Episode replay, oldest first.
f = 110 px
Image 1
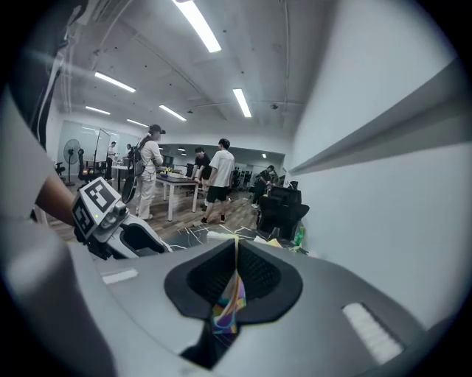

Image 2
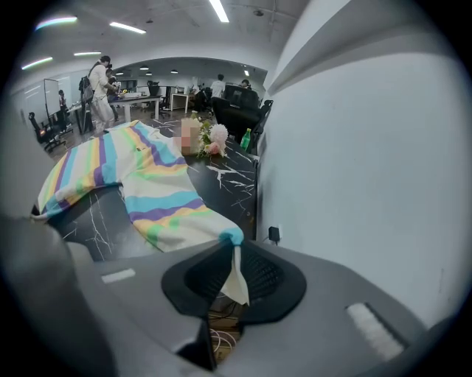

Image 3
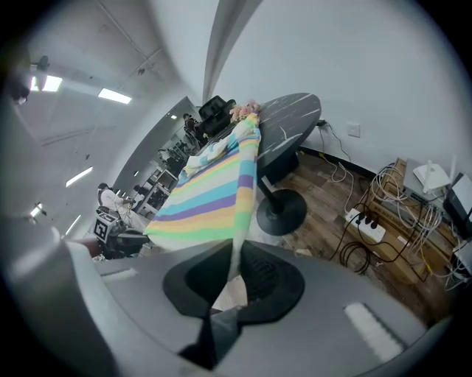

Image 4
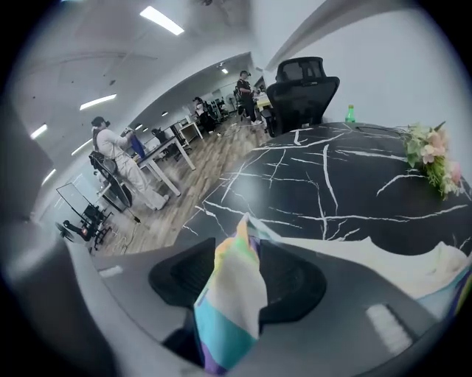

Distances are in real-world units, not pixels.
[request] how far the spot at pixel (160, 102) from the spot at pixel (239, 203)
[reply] Around 5.19 meters.
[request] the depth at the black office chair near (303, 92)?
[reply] I'd say 0.53 meters.
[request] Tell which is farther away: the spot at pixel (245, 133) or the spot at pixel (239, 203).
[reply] It's the spot at pixel (245, 133).
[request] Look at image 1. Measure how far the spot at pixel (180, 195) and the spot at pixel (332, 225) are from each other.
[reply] Roughly 3.96 meters in a straight line.
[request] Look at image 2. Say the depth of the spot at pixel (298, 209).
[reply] Maybe 0.47 meters.
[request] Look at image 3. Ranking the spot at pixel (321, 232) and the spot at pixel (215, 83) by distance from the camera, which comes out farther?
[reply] The spot at pixel (215, 83) lies farther out.
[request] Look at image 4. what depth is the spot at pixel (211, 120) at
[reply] 4.03 meters.
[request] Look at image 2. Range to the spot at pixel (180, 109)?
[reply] 3.81 meters, roughly.
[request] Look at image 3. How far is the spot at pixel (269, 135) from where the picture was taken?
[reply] 0.25 meters, roughly.
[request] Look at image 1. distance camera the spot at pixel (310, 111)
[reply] Roughly 1.62 meters.
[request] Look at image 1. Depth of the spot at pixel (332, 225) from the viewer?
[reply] I'd estimate 0.82 meters.
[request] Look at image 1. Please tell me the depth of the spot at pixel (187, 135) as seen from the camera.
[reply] Looks like 4.77 meters.
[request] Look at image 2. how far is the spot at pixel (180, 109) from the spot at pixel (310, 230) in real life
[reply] Roughly 5.47 meters.
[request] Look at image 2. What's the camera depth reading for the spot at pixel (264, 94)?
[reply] Looks like 3.37 meters.
